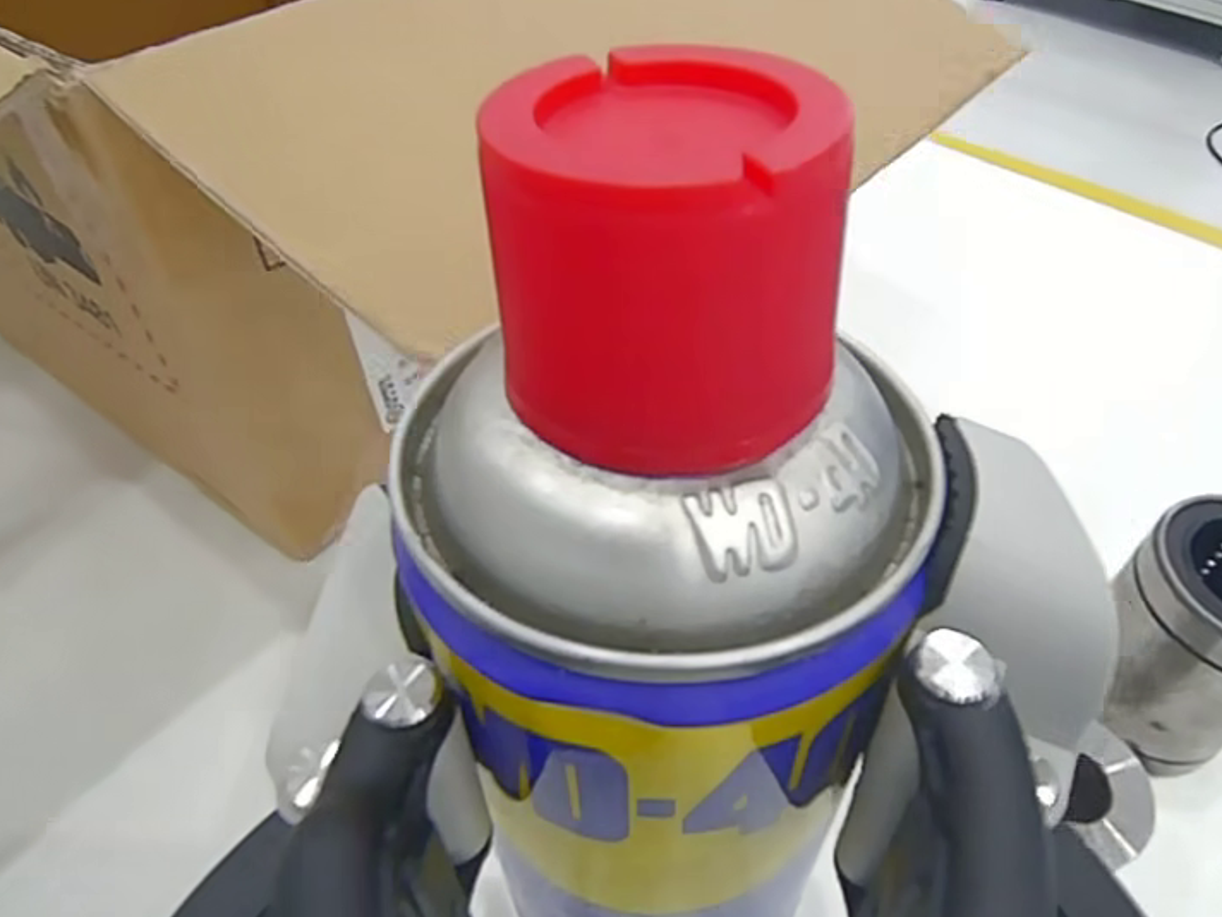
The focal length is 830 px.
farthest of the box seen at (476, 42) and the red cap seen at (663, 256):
box
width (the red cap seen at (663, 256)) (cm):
3.0
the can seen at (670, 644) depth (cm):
7.7
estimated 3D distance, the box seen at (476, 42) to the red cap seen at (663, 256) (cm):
15.1
